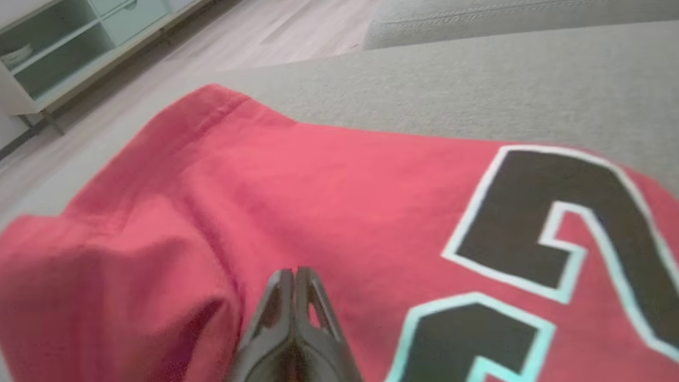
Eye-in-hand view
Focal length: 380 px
How far is the spot at pixel (389, 174) from where the picture was taken? Reply in plain English.
Answer:
The spot at pixel (389, 174) lies at roughly 13.5 centimeters from the camera.
Does the gap between the lens and the spot at pixel (257, 213) exceed 20 centimeters?
Answer:
No.
So how far away from us is the spot at pixel (441, 77) in this picture? Reply in plain English.
Answer:
In camera coordinates, the spot at pixel (441, 77) has a depth of 28.1 centimeters.
Camera-to-spot at pixel (494, 117) range? Reply in plain English.
Answer:
Along the camera's viewing axis, the spot at pixel (494, 117) is 22.0 centimeters out.
Any idea how far the spot at pixel (257, 213) is from the spot at pixel (496, 212)? Reply in plain English.
Answer:
The estimated distance from the spot at pixel (496, 212) to the spot at pixel (257, 213) is 7.7 centimeters.
Where along the depth axis is the spot at pixel (496, 212), counting from the camera? Reply in plain English.
Answer:
The distance between the lens and the spot at pixel (496, 212) is 11.3 centimeters.
